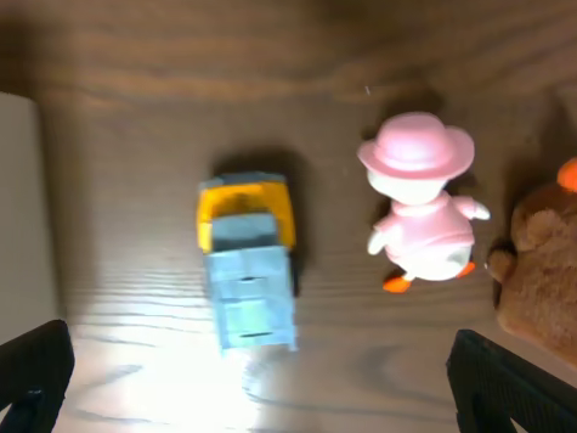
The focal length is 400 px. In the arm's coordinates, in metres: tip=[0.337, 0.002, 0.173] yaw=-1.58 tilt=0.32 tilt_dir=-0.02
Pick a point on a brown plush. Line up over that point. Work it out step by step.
Brown plush: pixel (572, 307)
Where the gripper would land: (257, 255)
Offset right in the picture ≈ 0.181 m
Offset up in the picture ≈ -0.032 m
Picture right, in the arm's axes = (cos(yaw), sin(yaw)) = (cos(-1.58), sin(-1.58)) = (-0.009, -1.000)
Picture up, in the arm's axes = (-sin(yaw), cos(yaw)) = (1.000, -0.009)
Move = offset right * picture right + offset up * picture up = 0.181 * (-0.009, -1.000) + (-0.032) * (1.000, -0.009) = (-0.034, -0.181) m
New position = tip + move = (0.337, 0.002) + (-0.034, -0.181) = (0.303, -0.179) m
Distance to move = sqrt((-0.034)^2 + (-0.181)^2) = 0.184 m
Lined up already (within 0.02 m)? 0.184 >= 0.02, so no
